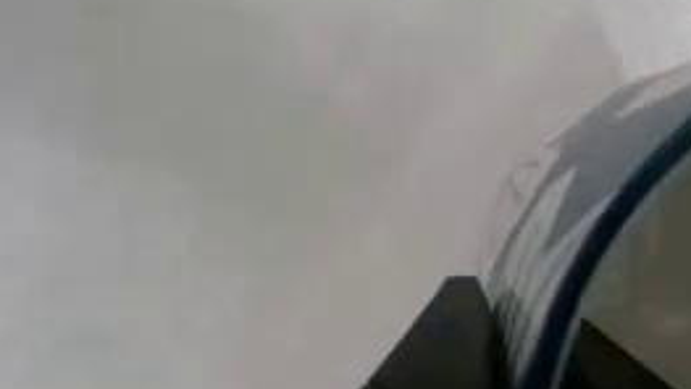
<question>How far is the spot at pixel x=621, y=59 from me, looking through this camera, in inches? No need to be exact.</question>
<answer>12</answer>
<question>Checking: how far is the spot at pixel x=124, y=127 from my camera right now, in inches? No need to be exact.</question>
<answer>8</answer>
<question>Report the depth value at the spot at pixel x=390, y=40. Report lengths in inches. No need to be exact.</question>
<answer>9</answer>
